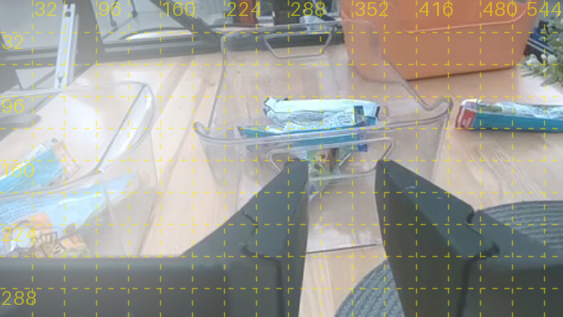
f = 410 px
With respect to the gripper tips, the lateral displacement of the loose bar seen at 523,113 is 215 mm to the right.
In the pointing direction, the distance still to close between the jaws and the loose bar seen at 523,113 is 291 mm.
